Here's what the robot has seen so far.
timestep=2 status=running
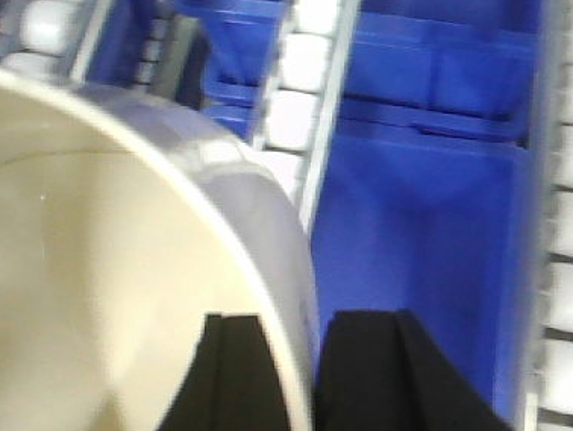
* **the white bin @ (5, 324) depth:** 17.2 centimetres.
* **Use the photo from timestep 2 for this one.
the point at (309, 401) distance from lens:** 9.6 centimetres.
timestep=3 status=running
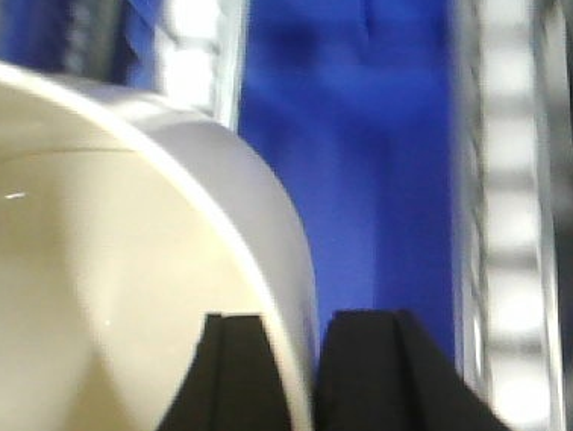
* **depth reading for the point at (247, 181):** 12.1 centimetres.
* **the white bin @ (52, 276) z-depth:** 17.2 centimetres.
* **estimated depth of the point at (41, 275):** 17.2 centimetres.
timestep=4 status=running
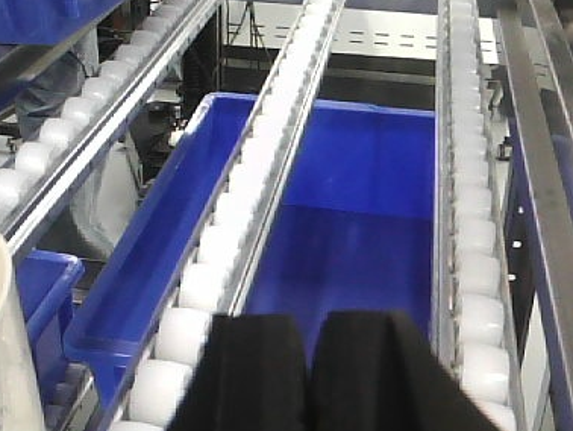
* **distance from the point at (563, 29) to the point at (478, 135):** 23.8 centimetres.
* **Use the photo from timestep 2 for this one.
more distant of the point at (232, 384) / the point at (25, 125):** The point at (25, 125).
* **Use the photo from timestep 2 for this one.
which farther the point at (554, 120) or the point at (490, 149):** The point at (490, 149).
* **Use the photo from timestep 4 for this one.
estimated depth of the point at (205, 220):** 45.0 centimetres.
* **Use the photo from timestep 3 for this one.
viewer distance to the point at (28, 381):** 17.2 centimetres.
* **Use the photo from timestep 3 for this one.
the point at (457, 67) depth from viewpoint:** 37.3 centimetres.
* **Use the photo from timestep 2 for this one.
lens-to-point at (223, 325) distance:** 10.7 centimetres.
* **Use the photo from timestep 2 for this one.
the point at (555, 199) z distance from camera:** 35.8 centimetres.
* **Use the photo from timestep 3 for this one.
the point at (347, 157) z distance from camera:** 85.7 centimetres.
